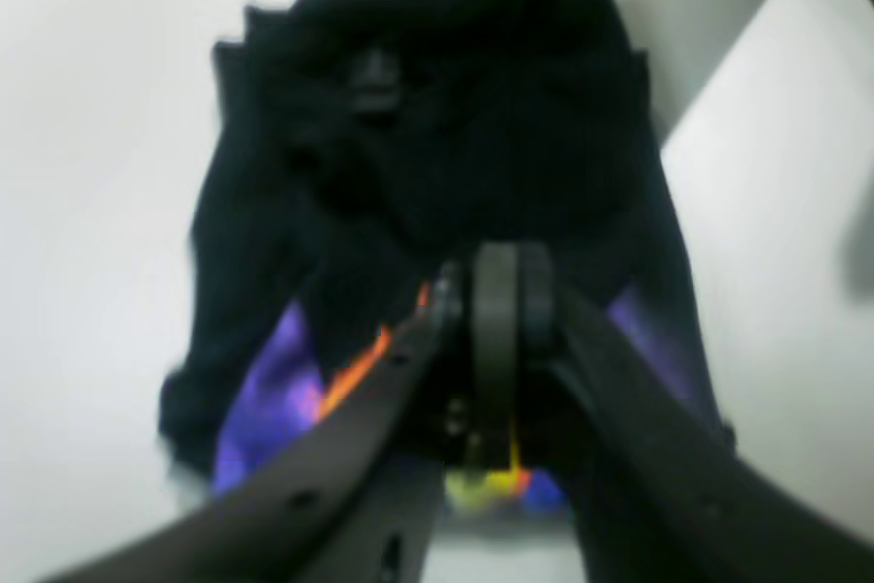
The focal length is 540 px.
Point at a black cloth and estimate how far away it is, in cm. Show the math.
Location: (369, 179)
Edges: (192, 231), (665, 187)
Size in the image = √((665 - 192)² + (231 - 187)²) = 475 px
Real size ≈ 22.6 cm
Distance = focal length · real size / size in the image = 540 · 22.6 / 475 = 25.7 cm
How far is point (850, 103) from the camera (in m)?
0.290
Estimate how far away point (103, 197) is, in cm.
25.2
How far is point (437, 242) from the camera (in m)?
0.253
